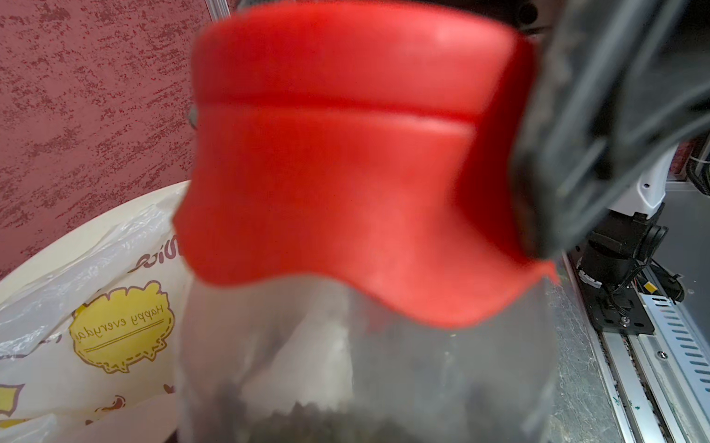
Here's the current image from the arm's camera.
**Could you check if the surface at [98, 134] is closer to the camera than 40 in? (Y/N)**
Y

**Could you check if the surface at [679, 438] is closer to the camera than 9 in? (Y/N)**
N

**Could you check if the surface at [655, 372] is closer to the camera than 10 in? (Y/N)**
N

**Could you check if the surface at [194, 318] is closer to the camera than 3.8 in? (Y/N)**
Y

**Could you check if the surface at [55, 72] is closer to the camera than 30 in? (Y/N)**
Y

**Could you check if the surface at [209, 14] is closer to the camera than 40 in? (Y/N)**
Y

